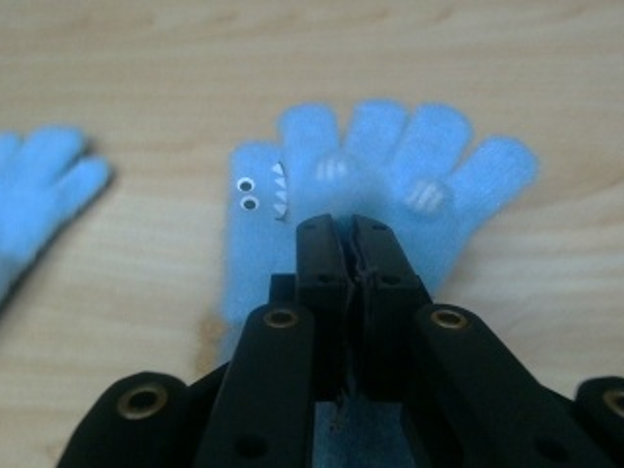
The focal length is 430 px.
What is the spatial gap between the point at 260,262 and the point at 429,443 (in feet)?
0.304

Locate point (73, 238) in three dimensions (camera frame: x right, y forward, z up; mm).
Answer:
(-101, 175, -2)

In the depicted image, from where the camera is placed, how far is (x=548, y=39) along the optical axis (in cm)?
21.0

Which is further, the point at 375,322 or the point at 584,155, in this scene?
the point at 584,155

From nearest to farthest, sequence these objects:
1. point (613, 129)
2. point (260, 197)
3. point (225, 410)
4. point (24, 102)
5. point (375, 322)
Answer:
point (225, 410)
point (375, 322)
point (260, 197)
point (613, 129)
point (24, 102)

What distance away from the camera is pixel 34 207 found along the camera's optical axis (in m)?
0.172

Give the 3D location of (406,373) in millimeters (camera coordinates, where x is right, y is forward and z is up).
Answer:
(17, 78, -26)

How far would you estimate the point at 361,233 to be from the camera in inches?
3.94

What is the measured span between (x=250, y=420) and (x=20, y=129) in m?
0.224

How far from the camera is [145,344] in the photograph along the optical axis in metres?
0.152

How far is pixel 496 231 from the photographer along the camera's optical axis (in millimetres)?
163

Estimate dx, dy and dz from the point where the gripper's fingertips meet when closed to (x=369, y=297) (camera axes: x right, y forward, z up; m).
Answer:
(0.006, -0.033, -0.005)

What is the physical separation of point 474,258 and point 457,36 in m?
0.124

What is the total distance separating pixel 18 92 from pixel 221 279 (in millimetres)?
167

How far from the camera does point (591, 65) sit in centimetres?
20.0

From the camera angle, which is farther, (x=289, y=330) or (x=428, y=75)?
(x=428, y=75)

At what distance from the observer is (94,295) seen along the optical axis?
0.162m

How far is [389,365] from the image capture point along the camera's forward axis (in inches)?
3.10

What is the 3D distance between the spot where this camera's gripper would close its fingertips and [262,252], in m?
0.044

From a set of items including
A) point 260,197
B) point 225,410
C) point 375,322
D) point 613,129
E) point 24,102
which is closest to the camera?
point 225,410

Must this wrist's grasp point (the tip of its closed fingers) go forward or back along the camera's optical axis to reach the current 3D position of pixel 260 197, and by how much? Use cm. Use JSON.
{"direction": "forward", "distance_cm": 4.7}

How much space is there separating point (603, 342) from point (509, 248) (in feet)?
0.136

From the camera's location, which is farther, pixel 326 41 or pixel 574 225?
pixel 326 41

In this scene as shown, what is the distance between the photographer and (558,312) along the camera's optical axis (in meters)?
0.147

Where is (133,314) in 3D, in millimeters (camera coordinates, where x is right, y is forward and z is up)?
(-67, 157, -30)

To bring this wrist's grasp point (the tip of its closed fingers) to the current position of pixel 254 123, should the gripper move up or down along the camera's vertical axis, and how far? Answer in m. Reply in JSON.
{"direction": "up", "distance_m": 0.058}

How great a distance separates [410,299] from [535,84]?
166 mm
